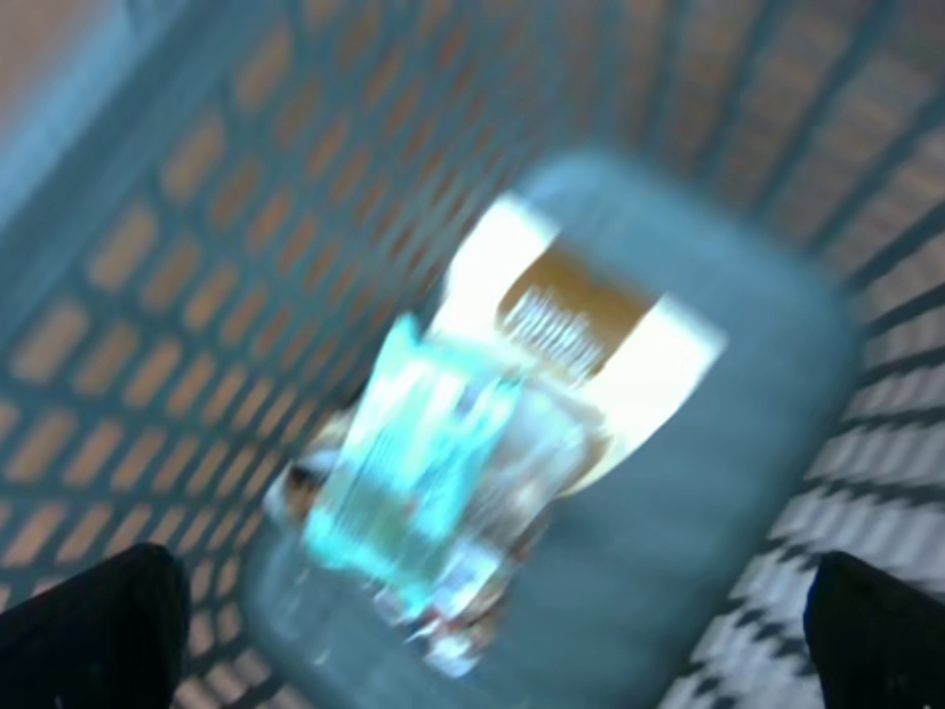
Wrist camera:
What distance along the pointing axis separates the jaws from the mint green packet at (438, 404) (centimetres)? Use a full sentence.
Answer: The along-axis distance from the fingertips to the mint green packet at (438, 404) works out to 22.1 centimeters.
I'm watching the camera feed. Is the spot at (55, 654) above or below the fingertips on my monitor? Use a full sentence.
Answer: In the camera image, the spot at (55, 654) is below the fingertips.
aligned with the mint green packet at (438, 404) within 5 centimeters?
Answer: No
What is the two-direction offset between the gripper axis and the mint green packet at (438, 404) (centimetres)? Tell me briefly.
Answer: Go 2.7 centimeters to the left and 9.9 centimeters down.
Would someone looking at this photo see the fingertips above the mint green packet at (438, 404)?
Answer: No.
